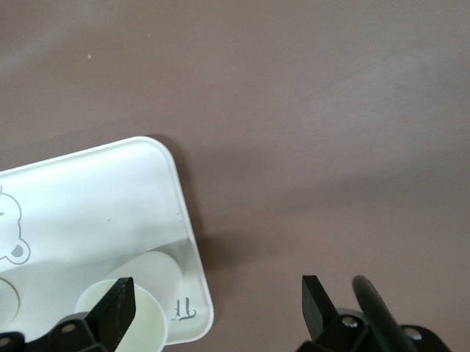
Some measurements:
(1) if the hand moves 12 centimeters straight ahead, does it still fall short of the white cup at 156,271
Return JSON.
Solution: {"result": false}
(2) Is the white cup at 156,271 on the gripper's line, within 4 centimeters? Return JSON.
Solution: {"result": false}
